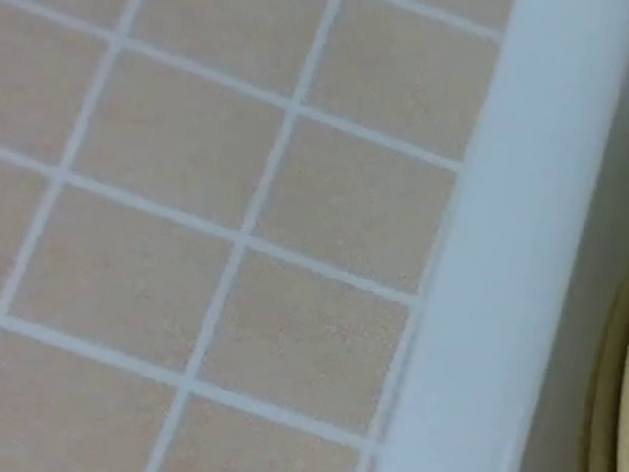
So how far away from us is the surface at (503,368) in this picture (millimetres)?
194
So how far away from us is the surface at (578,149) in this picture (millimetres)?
200
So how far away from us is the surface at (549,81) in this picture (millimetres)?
204
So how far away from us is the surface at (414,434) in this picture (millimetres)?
196
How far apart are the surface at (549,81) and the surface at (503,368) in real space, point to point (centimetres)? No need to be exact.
5
